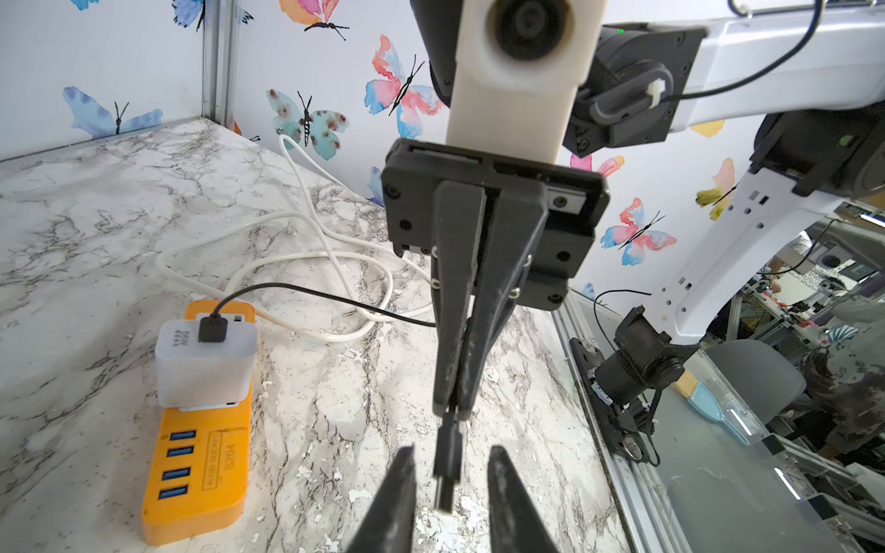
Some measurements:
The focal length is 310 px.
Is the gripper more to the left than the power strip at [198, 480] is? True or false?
false

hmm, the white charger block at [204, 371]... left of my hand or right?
left

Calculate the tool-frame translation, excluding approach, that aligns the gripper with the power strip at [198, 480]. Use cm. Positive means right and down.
(-15.1, 9.8)

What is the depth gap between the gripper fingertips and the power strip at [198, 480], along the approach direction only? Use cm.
5.5

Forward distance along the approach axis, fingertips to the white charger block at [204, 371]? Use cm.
8.9

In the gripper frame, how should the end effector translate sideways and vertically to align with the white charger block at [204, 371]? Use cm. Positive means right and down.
(-15.3, 4.8)

